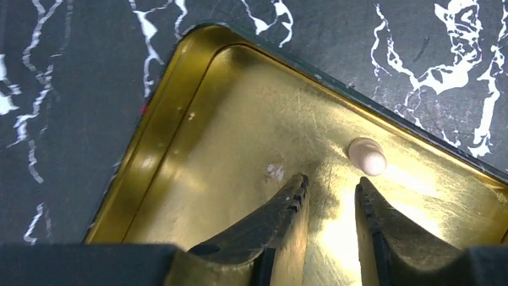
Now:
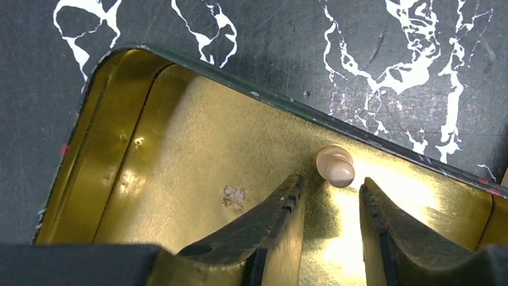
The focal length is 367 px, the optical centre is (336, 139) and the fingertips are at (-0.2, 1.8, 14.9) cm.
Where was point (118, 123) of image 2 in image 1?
[180, 94]
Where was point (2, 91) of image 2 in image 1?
[75, 55]
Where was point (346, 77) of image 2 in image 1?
[390, 73]
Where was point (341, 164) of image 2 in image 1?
[374, 154]
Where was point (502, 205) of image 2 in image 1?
out of view
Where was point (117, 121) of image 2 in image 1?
[180, 92]
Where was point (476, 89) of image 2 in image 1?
out of view
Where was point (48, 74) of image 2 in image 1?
[117, 44]
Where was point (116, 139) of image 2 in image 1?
[174, 109]
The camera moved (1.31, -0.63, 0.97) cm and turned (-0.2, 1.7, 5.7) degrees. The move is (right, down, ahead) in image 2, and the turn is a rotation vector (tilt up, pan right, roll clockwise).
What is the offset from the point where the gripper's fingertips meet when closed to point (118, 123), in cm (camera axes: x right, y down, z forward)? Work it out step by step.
Same point in image 1: (180, 94)
Lens distortion: small
With the camera's turn undone = (180, 94) rotated by (0.2, -1.7, -5.7) degrees = (163, 109)
Parallax in x = 163 − 118 = 45 px
Pixels from centre = 163 − 336 = -173 px
Depth = (focal length × move right − pixels from centre × move ahead) / parallax = (367 × 1.31 − (-173) × 0.97) / 45 = (480.77 − (-167.81)) / 45 = 648.58 / 45 = 14.4 cm
Right of the camera ≈ -8.7 cm
Down from the camera ≈ -0.7 cm
From the fingertips = (right, down, depth) − fingertips = (-8.7, -0.7, 14.4) − (-0.2, 1.8, 14.9) = (-8.5, -2.5, -0.5) cm
Between the fingers? no
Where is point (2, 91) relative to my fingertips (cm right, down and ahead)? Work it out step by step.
Same point in image 1: (75, 55)
Lens distortion: small
With the camera's turn undone = (75, 55) rotated by (0.2, -1.7, -5.7) degrees = (51, 79)
Parallax in x = 51 − 2 = 49 px
Pixels from centre = 51 − 336 = -285 px
Depth = (focal length × move right − pixels from centre × move ahead) / parallax = (367 × 1.31 − (-285) × 0.97) / 49 = (480.77 − (-276.45)) / 49 = 757.22 / 49 = 15.5 cm
Right of the camera ≈ -14.4 cm
Down from the camera ≈ -2.0 cm
From the fingertips = (right, down, depth) − fingertips = (-14.4, -2.0, 15.5) − (-0.2, 1.8, 14.9) = (-14.2, -3.8, 0.6) cm
Between the fingers? no
